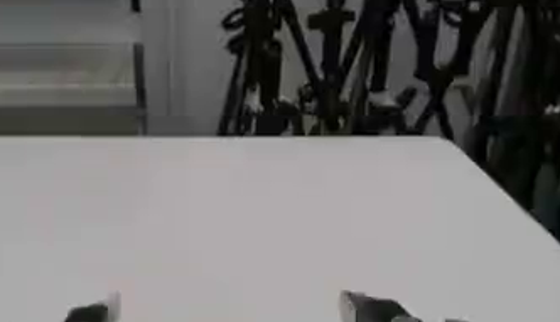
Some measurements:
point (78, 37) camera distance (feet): 4.5
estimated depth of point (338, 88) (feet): 4.1
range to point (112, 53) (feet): 4.3
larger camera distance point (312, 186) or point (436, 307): point (312, 186)
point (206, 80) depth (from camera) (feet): 5.1
